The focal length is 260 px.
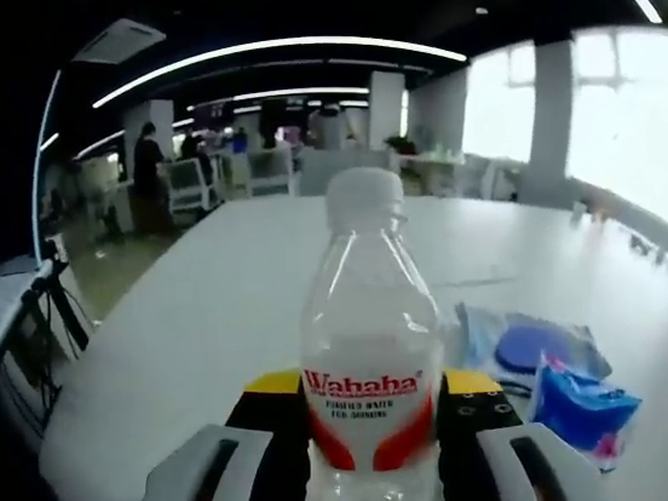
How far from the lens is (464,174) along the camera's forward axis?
2.494 m

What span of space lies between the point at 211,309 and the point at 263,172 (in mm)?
2201

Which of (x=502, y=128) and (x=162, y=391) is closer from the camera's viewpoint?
(x=162, y=391)

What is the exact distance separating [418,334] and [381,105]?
18.546 feet

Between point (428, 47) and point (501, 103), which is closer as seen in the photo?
point (501, 103)

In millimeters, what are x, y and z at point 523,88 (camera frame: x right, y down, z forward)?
(2229, -2059, 2042)

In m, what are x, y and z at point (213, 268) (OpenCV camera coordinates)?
(-0.233, 0.031, 0.456)

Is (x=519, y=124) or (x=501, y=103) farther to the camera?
(x=501, y=103)

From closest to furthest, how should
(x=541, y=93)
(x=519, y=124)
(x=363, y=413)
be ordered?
(x=363, y=413)
(x=541, y=93)
(x=519, y=124)

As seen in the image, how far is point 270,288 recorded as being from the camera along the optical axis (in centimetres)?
39.2

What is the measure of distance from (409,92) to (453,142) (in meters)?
2.179

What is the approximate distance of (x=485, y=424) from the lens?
0.180 ft

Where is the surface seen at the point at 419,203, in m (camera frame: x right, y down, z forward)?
(0.290, -0.162, 0.838)

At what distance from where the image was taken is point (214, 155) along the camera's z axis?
2941mm

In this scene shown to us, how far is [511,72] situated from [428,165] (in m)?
1.930

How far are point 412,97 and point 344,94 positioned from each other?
5.495 ft

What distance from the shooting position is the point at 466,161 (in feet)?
8.041

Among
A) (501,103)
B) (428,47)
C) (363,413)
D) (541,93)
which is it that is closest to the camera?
(363,413)

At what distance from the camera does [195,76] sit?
3.722 m

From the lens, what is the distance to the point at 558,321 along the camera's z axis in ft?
0.879

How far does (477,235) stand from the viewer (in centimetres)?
57.7

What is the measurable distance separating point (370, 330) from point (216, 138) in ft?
11.648

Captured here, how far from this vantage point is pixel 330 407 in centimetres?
7.3
